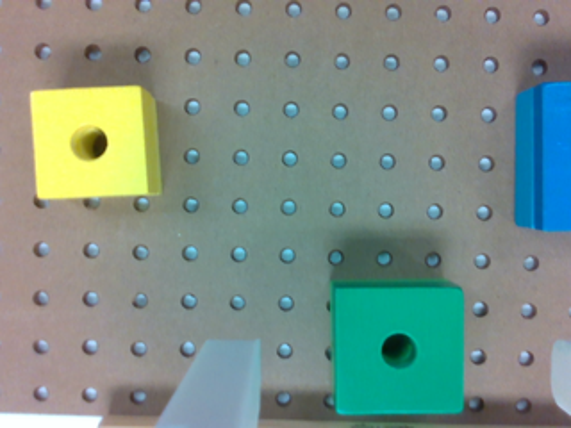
What depth does the camera see the spot at pixel x=4, y=204 at? Give it in inches. -> 10.8
Tell me the distance from the camera to the spot at pixel x=106, y=241. Give it in inches. -> 10.9
Find the distance between the spot at pixel x=24, y=250 and the camera. Give it in inches. -> 10.9
If I'm looking through this camera, how far away is the spot at pixel x=191, y=353? Give it in inches. -> 11.0
What's the length of the vector from the spot at pixel x=106, y=241 to the spot at pixel x=24, y=250? Give it in inches. -> 1.6
is the spot at pixel x=100, y=307 further away than 5.8 inches from cam
Yes or no? -> yes
